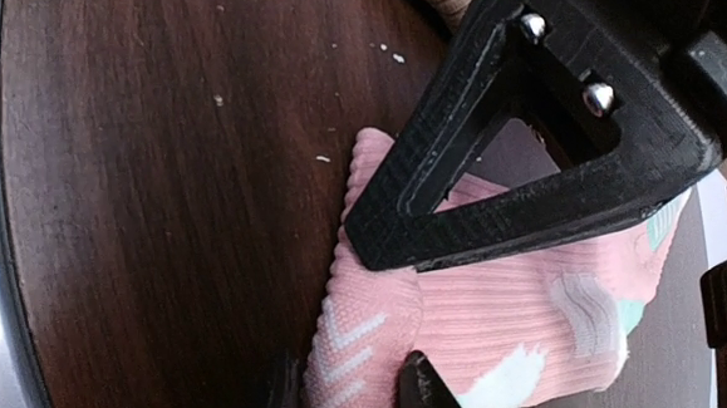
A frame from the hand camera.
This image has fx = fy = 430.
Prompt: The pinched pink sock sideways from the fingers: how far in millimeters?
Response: 61 right

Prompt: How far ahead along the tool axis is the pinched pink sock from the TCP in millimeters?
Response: 27

